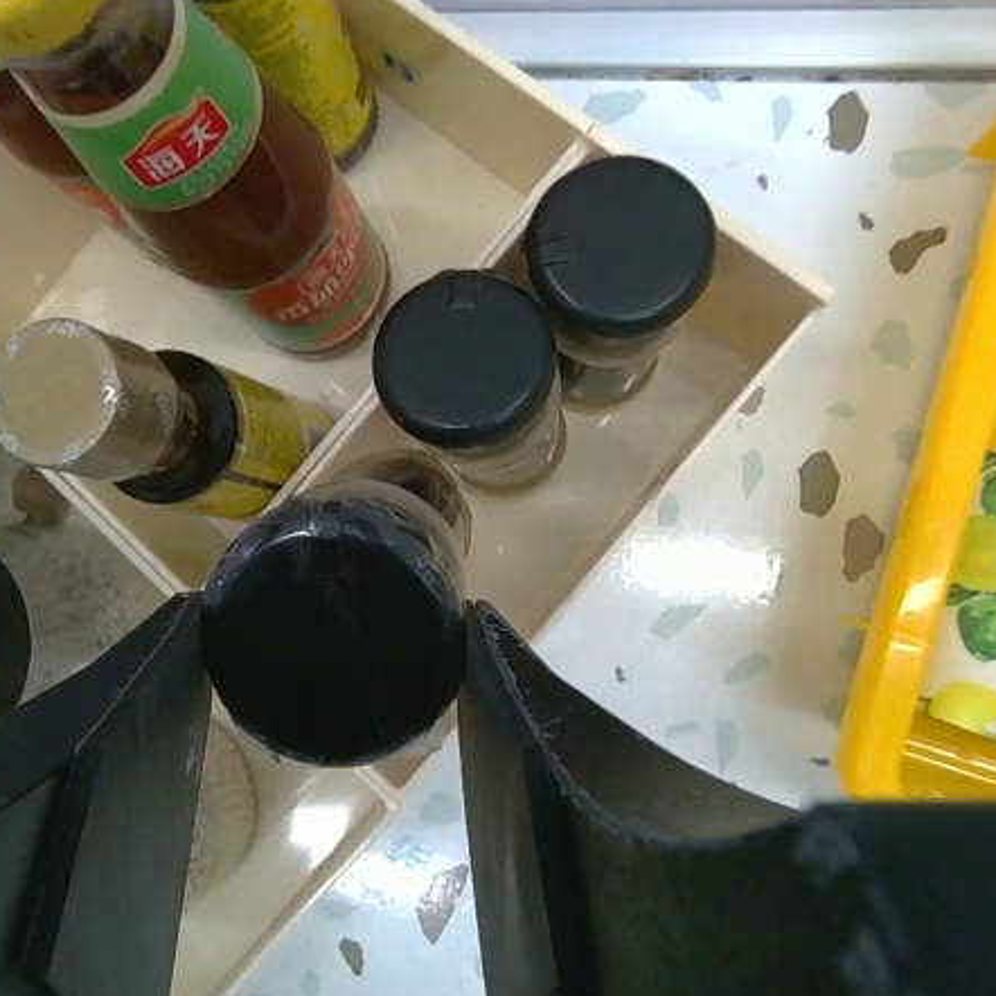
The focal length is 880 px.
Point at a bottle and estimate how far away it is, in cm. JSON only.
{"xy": [226, 181], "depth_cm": 18.5}
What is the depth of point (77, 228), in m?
0.325
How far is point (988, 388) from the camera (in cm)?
21.4
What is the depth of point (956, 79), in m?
0.292
